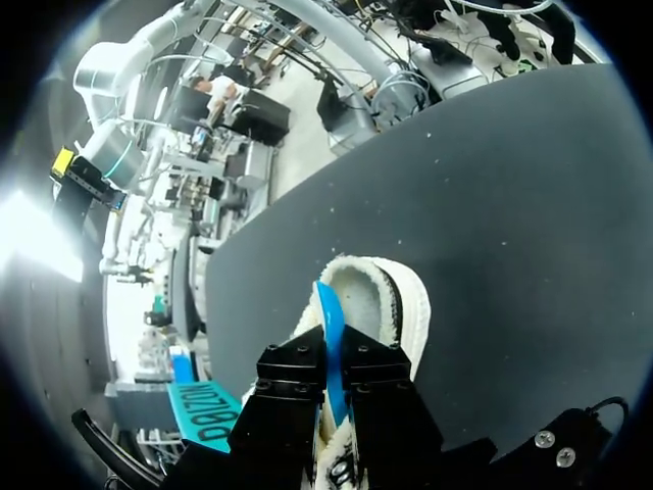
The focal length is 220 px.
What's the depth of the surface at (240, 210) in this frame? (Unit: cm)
216.8 centimeters

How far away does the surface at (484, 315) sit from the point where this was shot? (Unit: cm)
11.6 centimeters

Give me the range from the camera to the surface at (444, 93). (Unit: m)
0.569 meters

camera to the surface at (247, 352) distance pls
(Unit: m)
0.336 meters

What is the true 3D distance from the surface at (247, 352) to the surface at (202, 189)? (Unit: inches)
146.0 inches

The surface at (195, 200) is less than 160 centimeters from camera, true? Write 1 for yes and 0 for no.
0

